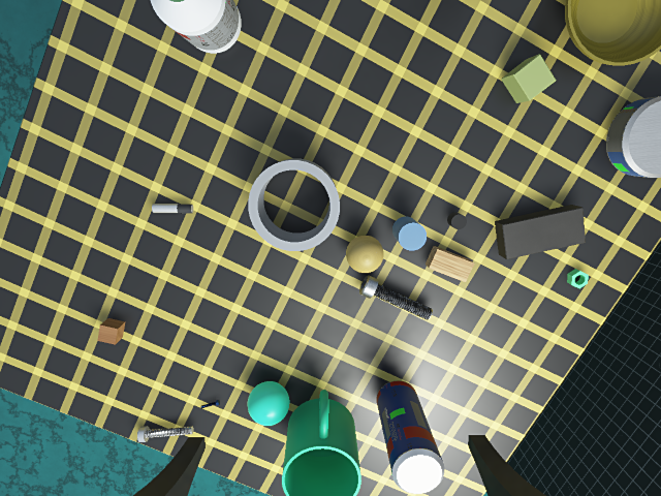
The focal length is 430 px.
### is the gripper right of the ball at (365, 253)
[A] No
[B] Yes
[A]

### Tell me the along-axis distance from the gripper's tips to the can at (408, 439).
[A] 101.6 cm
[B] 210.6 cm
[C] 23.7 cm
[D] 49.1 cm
[C]

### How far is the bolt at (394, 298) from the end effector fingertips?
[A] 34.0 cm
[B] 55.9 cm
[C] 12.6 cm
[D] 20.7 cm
[A]

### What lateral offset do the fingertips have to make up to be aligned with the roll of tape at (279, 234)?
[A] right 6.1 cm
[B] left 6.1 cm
[B]

